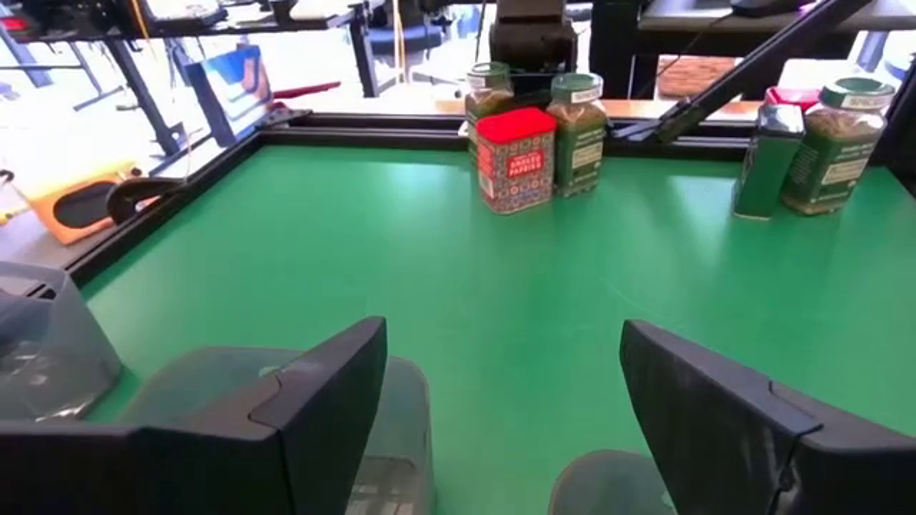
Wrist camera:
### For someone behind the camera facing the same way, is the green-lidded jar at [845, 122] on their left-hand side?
no

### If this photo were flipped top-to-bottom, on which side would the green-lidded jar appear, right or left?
right

